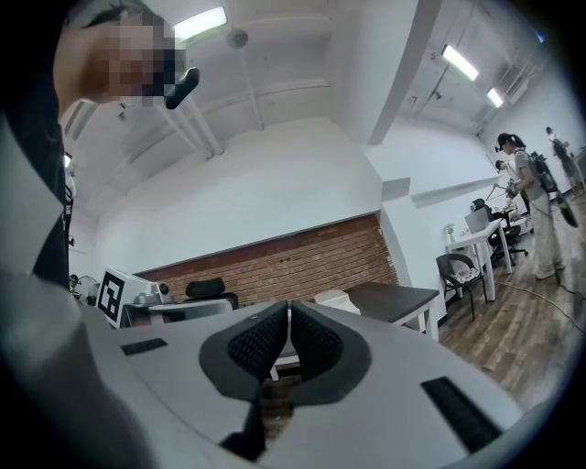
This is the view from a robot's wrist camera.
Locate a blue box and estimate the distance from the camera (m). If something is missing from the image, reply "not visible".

not visible

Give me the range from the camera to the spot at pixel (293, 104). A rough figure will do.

1.6 m

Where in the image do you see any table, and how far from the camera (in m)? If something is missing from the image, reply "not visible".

(397, 297), 0.7 m

